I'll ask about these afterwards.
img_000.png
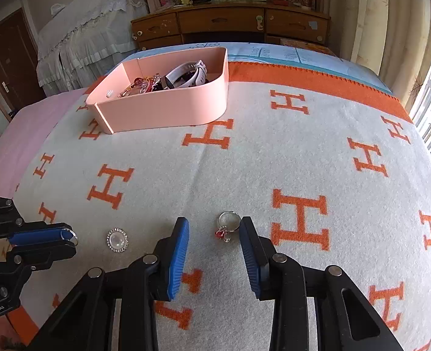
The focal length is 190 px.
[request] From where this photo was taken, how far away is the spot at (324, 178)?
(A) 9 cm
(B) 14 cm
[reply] B
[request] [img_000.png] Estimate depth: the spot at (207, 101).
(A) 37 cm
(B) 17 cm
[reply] B
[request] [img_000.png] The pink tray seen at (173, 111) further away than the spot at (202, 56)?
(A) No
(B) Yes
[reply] A
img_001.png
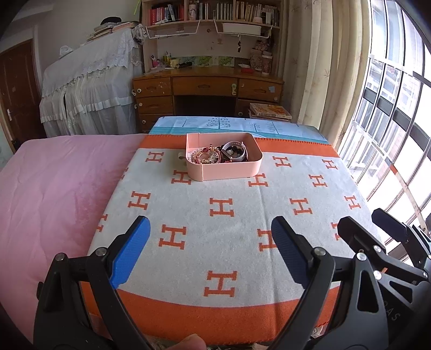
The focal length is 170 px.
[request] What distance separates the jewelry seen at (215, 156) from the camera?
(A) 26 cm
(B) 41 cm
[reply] B
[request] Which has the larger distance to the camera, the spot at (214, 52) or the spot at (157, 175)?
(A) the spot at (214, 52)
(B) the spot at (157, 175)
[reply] A
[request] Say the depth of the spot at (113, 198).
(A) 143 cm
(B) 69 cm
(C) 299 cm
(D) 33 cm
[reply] D
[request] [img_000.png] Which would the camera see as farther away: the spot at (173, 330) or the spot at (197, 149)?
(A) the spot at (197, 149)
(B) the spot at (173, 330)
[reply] A
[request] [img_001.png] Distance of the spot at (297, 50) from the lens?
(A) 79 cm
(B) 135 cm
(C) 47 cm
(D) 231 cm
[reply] A
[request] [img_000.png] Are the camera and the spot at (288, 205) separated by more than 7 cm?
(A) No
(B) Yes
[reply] B
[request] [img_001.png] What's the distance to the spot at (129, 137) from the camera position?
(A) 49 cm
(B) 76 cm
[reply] B
